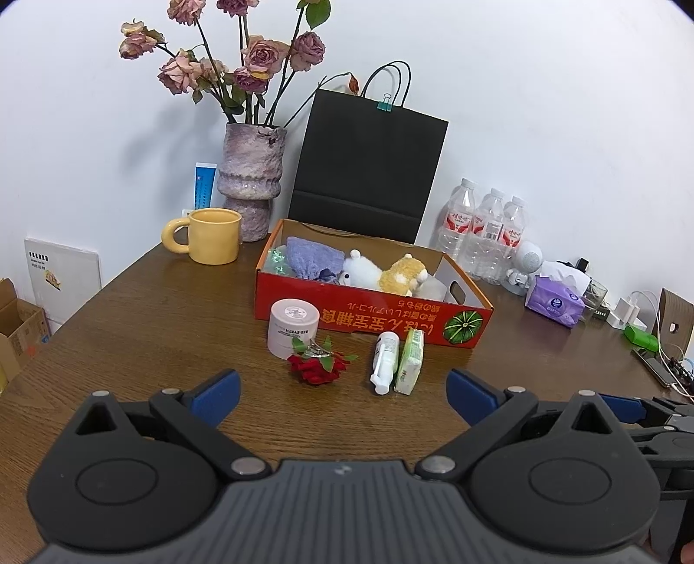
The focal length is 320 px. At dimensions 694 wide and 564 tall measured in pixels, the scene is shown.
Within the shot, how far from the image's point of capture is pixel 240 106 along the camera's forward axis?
51.6cm

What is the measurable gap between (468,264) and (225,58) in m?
0.760

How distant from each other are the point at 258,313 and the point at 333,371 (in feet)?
0.480

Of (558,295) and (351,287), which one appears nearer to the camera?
(351,287)

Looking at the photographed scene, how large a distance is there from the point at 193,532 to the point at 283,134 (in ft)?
2.139

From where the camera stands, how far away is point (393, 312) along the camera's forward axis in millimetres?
422

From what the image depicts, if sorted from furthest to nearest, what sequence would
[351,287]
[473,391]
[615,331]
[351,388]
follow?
[615,331] > [351,287] > [351,388] > [473,391]

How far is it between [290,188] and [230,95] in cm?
25.5

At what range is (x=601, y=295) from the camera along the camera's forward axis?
2.139 ft

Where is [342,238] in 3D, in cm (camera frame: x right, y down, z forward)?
(-0.3, -10.0, 60.8)

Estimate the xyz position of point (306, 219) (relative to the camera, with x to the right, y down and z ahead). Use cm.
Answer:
(-7.2, -14.0, 61.2)

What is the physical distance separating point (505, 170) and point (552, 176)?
0.491 ft

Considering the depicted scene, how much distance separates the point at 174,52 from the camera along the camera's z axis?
53.4 centimetres

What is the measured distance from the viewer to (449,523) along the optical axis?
0.138ft

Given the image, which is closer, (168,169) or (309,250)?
(309,250)

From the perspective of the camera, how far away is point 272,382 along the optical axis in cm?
32.6

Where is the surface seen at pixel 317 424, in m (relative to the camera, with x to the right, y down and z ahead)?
(-0.025, 0.126, 0.290)

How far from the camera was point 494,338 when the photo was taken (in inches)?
20.21

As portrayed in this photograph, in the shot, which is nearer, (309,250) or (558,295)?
(309,250)

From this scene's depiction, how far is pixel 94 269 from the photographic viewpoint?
78.6cm

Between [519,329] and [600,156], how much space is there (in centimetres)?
58.8

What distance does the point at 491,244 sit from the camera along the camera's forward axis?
0.713 m

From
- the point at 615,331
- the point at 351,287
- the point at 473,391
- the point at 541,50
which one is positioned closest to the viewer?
the point at 473,391
